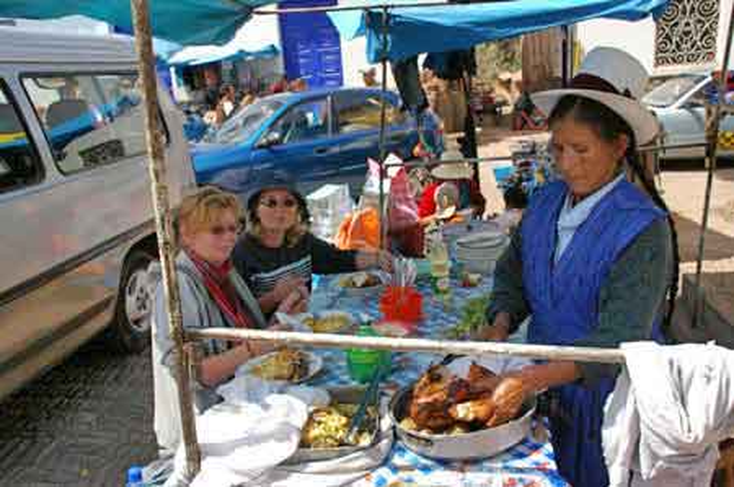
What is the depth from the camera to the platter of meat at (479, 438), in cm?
170.8
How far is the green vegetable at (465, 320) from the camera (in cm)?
267.4
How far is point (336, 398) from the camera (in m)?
1.754
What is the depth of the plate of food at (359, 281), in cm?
327.5
